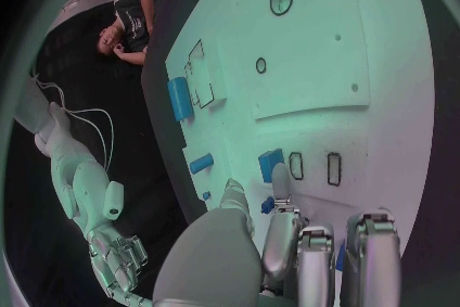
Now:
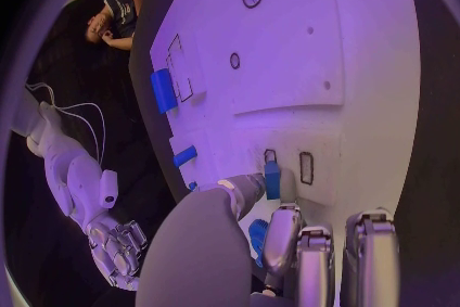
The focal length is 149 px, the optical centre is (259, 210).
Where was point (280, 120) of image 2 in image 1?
[307, 123]
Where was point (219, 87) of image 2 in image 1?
[242, 92]
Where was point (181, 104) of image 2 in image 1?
[199, 111]
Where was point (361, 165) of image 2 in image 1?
[386, 163]
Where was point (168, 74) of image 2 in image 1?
[185, 82]
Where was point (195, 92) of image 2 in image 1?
[217, 98]
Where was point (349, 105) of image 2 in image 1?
[374, 106]
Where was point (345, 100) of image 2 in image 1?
[371, 101]
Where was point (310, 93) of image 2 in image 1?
[338, 95]
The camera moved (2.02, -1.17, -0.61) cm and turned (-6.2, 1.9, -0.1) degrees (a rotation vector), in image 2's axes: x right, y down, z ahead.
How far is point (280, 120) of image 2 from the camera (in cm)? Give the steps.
In image 1: (307, 123)
Lens distortion: too large to triangulate
Depth ~ 11.8 cm
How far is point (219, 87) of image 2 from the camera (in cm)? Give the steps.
In image 1: (242, 92)
Lens distortion: too large to triangulate
Depth ~ 13.6 cm
